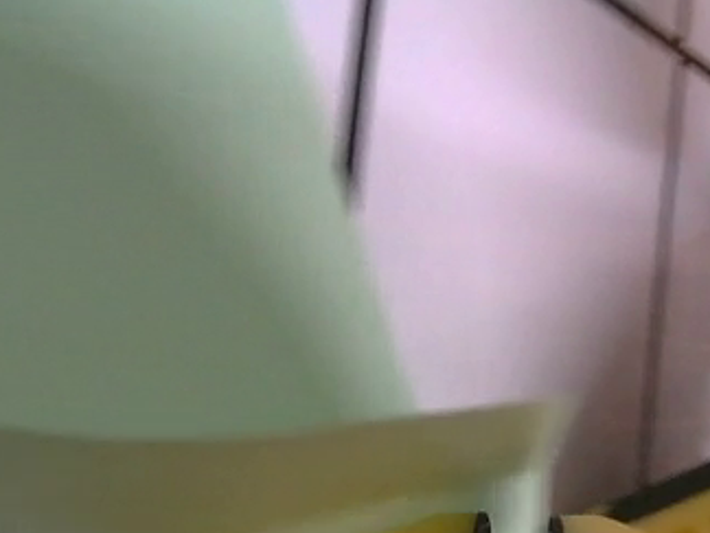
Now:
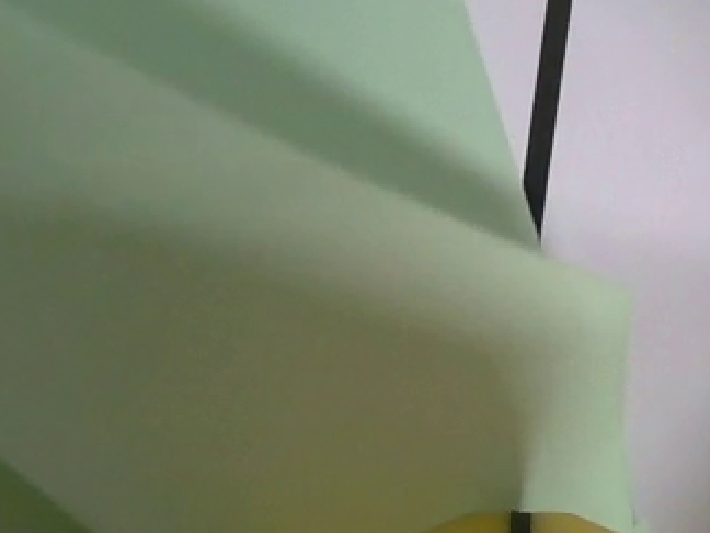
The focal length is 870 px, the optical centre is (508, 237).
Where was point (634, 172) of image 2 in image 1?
[439, 108]
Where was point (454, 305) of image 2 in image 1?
[284, 212]
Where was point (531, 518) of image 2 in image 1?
on the gripper
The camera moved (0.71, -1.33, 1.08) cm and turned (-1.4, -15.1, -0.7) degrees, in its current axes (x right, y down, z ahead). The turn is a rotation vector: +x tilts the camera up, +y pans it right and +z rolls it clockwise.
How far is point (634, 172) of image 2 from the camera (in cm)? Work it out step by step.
Match in image 1: (439, 108)
Lens distortion: small
With the camera's turn undone = (439, 108) rotated by (1.4, 15.1, 0.7) degrees = (672, 85)
Parallax in y = 85 − 172 = -87 px
Pixels from centre = 85 − 237 = -152 px
Depth = (focal length × move down − pixels from centre × move ahead) ÷ parallax = (870 × (-1.33) − (-152) × 1.08) ÷ (-87) = (-1157.1 − (-164.16)) ÷ (-87) = -992.94 ÷ (-87) = 11.4 cm
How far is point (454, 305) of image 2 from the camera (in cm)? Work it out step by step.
Match in image 1: (284, 212)
Lens distortion: small
With the camera's turn undone = (284, 212) rotated by (1.4, 15.1, 0.7) degrees = (518, 190)
Parallax in y = 190 − 305 = -115 px
Pixels from centre = 190 − 237 = -47 px
Depth = (focal length × move down − pixels from centre × move ahead) ÷ parallax = (870 × (-1.33) − (-47) × 1.08) ÷ (-115) = (-1157.1 − (-50.76)) ÷ (-115) = -1106.34 ÷ (-115) = 9.6 cm
